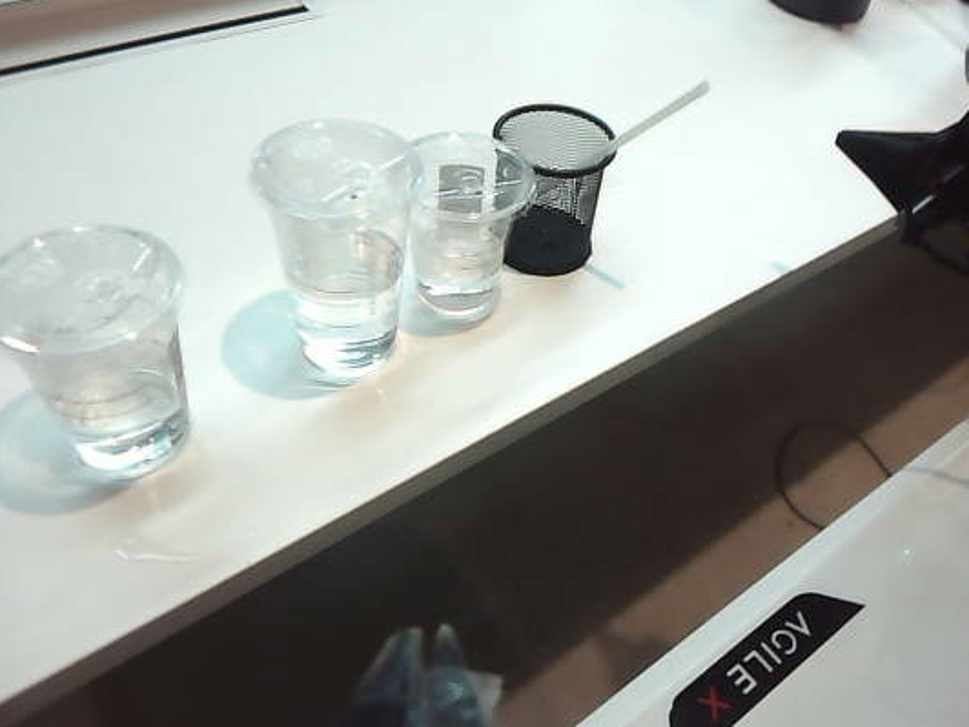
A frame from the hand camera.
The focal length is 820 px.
- width of the cup located at (81, 303) in scene: 89 mm
- depth to the cup located at (81, 303): 412 mm
- the cup located at (81, 303) actual length: 136 mm
